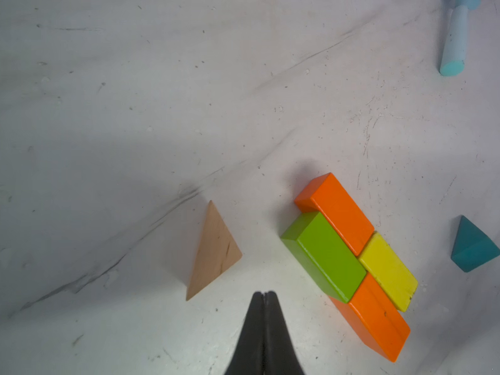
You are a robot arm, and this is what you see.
Along the approach direction, how far must the gripper still advance to reach the orange block at [370, 313]?
[A] 0.078 meters [B] 0.020 meters [C] 0.155 meters [D] 0.040 meters
Answer: D
How far in the gripper's pointing direction does the green block at [312, 240] lie beyond the fingertips?
[A] 0.128 meters [B] 0.059 meters [C] 0.087 meters
Answer: B
What advance is still needed to bring the fingertips level with the yellow block at [378, 258]?
[A] 0.019 meters [B] 0.121 meters [C] 0.036 meters [D] 0.066 meters
Answer: D
